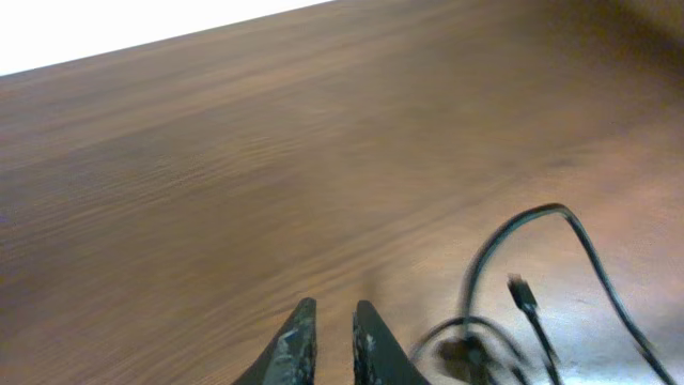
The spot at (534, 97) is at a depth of 52.0 cm.
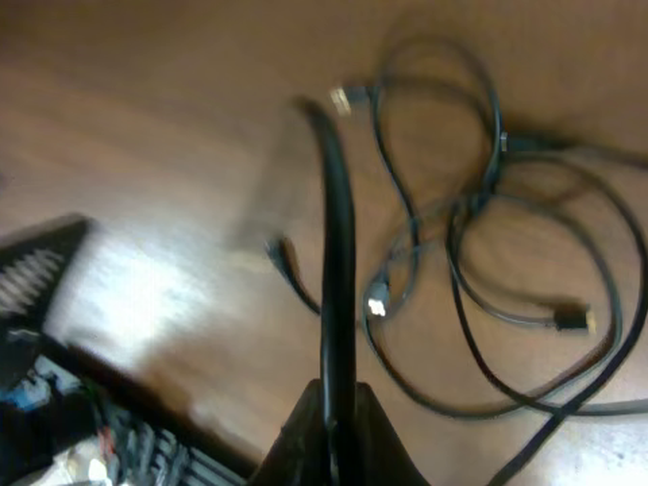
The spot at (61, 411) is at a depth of 46.9 cm.
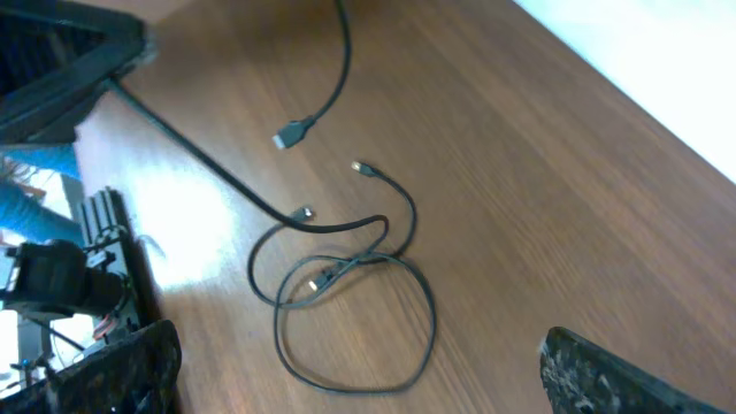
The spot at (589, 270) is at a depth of 44.2 cm.
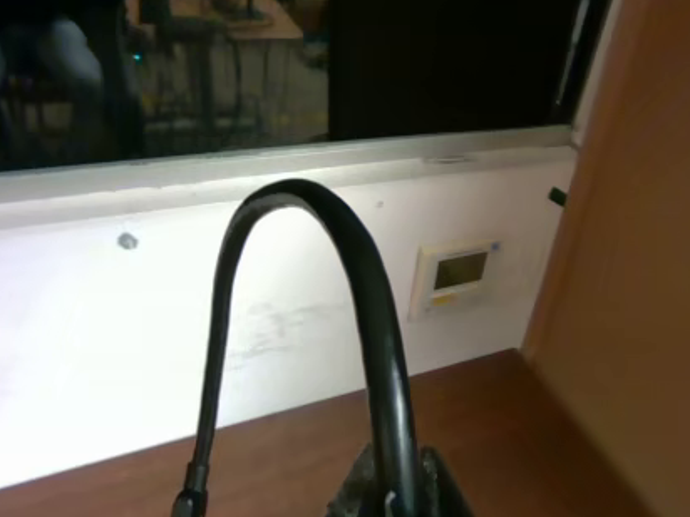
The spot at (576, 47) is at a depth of 70.4 cm.
